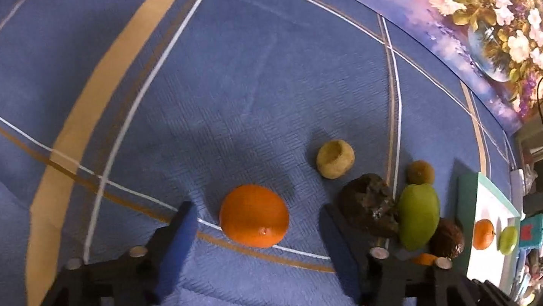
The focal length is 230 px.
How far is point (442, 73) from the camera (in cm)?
24.8
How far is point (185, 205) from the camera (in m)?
0.107
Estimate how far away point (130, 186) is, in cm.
11.6
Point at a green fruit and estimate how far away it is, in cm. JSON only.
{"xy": [418, 206], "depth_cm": 13.2}
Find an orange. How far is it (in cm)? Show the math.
Pixel: (253, 216)
Endpoints: (221, 205), (287, 227)
Size in the image = sqrt((287 - 221)^2 + (227 - 205)^2) = 70 px
Real size ≈ 3.4 cm
Depth = focal length * real size / size in the image = 230 * 3.4 / 70 = 11.2 cm
